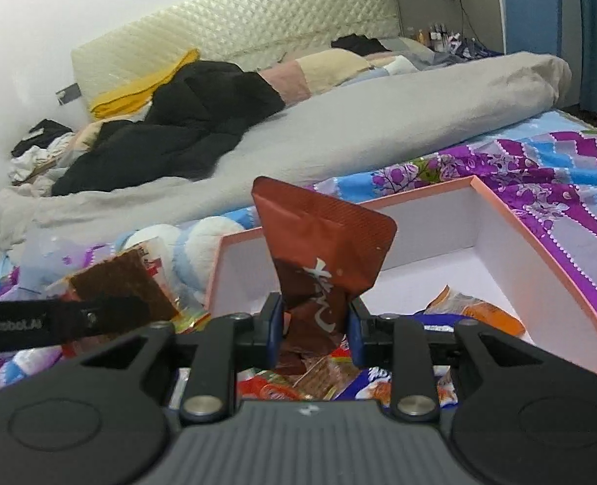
Q1. What depth would a depth sensor at the camera report for pixel <406, 171> in m?
A1. 0.589

Q2. Pixel <349, 405> — depth in m?
A2. 0.059

Q3. between pixel <420, 351> and pixel <78, 218> which is further from camera
A3. pixel <78, 218>

Q4. In this picture, how far from the camera is pixel <169, 156> in m?
A4. 0.807

